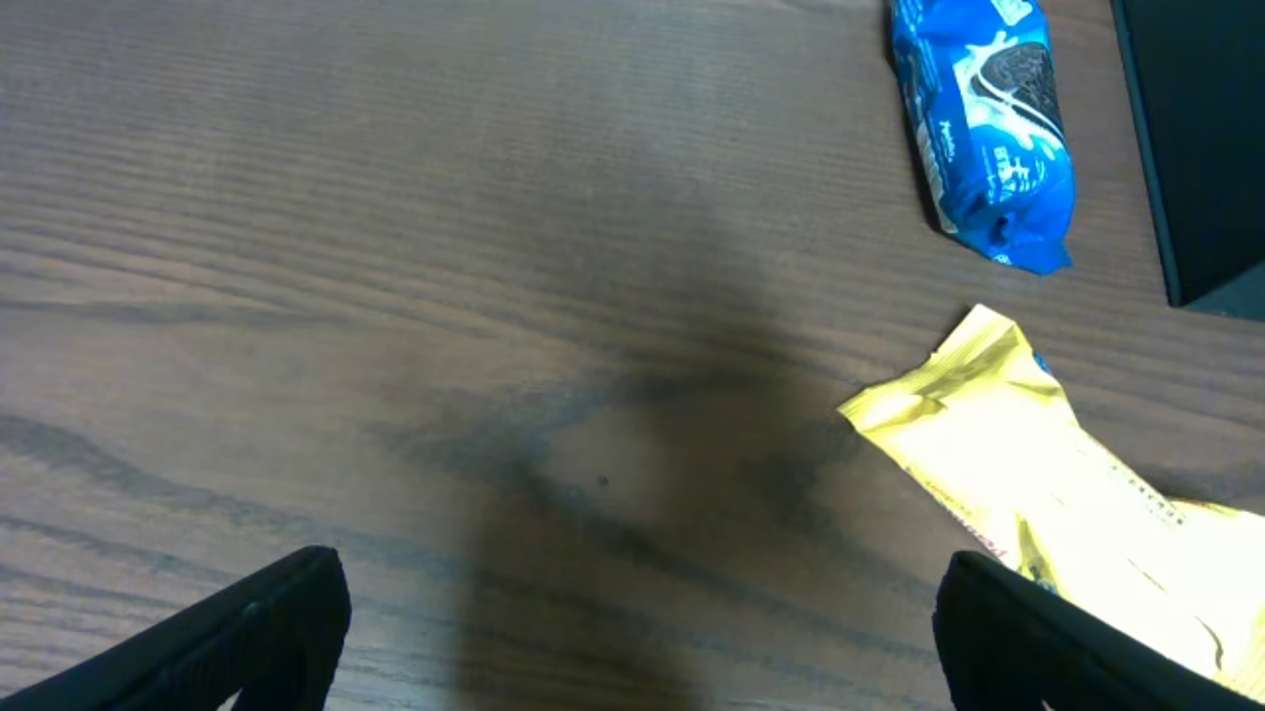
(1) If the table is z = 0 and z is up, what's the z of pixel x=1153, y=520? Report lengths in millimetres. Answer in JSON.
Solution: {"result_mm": 35}
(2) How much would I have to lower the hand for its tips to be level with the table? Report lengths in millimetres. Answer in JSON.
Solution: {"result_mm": 100}
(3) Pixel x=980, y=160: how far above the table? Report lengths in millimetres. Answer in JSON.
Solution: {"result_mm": 35}
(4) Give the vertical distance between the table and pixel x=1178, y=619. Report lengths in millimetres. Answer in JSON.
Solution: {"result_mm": 26}
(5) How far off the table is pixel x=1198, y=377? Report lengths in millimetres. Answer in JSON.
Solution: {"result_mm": 0}
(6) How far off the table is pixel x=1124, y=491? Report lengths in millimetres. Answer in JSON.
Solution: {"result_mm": 37}
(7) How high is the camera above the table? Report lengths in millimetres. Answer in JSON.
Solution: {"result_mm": 200}
